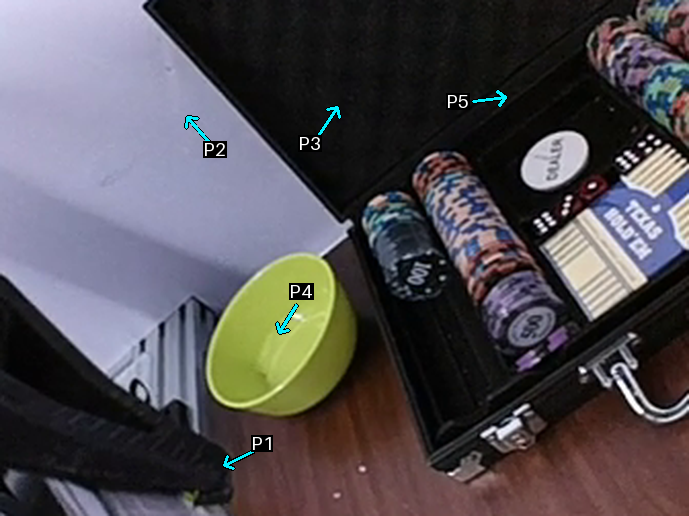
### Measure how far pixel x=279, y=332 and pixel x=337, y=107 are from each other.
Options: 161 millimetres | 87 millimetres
161 millimetres

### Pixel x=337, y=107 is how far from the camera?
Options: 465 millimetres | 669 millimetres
465 millimetres

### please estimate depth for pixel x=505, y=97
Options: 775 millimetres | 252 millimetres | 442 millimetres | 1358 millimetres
442 millimetres

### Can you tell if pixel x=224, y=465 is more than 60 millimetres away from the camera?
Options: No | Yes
Yes

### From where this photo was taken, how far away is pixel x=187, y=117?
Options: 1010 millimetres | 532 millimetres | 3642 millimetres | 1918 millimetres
532 millimetres

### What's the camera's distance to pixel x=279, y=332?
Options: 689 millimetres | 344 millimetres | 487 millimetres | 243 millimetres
487 millimetres

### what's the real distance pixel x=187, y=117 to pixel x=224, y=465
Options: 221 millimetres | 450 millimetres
450 millimetres

